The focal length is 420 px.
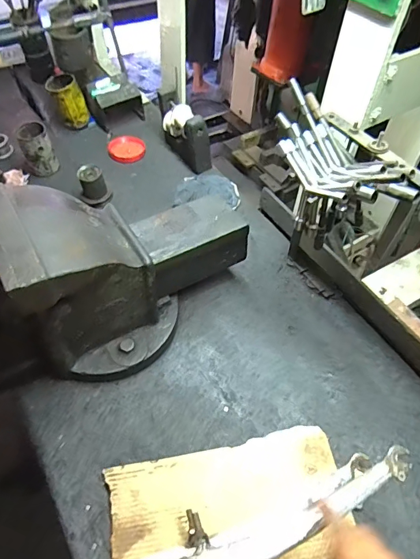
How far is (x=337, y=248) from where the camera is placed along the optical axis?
1.177 meters

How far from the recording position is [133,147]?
105.6 centimetres

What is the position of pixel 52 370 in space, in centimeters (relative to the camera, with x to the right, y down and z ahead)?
(-24.5, 14.1, 65.1)

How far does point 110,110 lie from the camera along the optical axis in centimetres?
108.5

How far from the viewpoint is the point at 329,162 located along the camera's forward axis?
58.2 centimetres

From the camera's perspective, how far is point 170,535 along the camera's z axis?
0.547 m

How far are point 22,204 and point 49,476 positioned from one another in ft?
1.256

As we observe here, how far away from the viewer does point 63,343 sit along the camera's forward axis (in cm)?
60.0

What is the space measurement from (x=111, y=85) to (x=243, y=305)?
703 millimetres

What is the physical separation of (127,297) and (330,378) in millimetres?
364

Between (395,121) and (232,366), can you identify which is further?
(395,121)

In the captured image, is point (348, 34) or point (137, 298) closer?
point (137, 298)

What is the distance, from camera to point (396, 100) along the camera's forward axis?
2.646 feet

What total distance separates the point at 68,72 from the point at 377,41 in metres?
0.720

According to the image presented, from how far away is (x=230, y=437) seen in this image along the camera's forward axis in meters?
0.634

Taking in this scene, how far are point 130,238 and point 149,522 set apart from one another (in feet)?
1.298

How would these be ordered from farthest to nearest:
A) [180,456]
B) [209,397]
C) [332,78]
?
[332,78], [209,397], [180,456]

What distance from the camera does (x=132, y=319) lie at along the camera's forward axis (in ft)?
2.207

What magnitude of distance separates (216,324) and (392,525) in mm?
395

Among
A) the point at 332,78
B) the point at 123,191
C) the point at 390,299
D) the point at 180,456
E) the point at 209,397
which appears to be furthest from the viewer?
the point at 123,191

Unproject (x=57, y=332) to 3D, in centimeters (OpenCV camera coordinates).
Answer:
(-21.0, 7.3, 57.5)

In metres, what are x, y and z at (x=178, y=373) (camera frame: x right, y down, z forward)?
(-0.052, 0.156, 0.698)

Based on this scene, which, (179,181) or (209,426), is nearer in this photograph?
(209,426)
